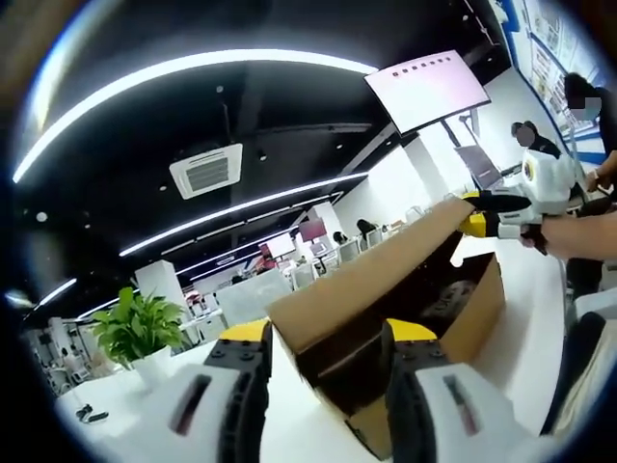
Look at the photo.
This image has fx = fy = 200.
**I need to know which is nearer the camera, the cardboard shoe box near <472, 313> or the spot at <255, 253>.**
the cardboard shoe box near <472, 313>

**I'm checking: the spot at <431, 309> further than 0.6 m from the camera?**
no

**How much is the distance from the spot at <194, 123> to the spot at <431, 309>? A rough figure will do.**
approx. 2.5 m

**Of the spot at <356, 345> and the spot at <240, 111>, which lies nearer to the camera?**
the spot at <356, 345>

